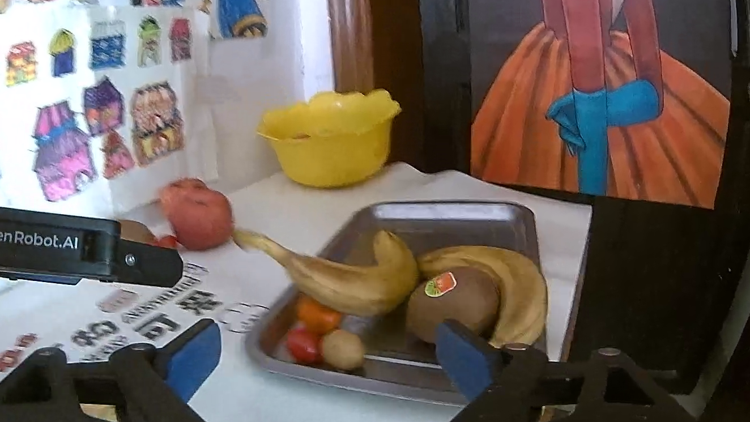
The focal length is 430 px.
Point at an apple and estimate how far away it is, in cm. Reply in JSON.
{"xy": [200, 213], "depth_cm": 44.3}
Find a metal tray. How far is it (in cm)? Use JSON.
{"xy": [443, 211], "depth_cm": 47.6}
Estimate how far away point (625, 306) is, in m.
0.82
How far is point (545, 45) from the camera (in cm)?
70.6
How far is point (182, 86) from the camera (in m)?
0.54
